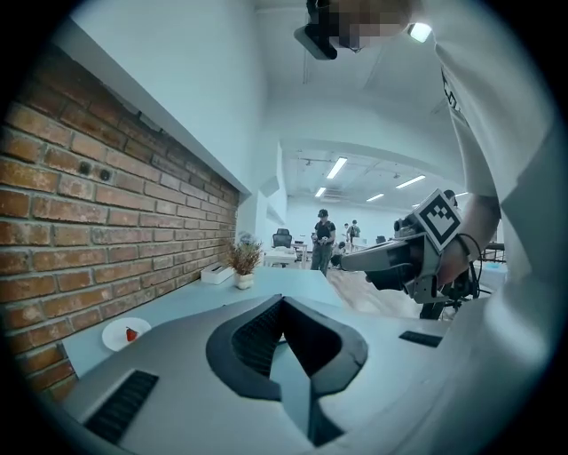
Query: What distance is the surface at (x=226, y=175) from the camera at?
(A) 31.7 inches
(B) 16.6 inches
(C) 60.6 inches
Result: A
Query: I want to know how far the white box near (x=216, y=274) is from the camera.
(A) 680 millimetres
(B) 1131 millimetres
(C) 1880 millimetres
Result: A
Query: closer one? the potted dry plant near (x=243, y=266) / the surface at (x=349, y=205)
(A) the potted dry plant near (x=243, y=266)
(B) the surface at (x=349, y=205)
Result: A
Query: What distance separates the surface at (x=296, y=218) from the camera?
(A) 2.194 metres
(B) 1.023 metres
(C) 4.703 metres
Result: C
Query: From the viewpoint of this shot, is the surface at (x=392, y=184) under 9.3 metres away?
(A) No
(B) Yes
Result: B
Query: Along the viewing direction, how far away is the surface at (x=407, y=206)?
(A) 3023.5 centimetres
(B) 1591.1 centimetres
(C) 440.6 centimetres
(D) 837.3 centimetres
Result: C
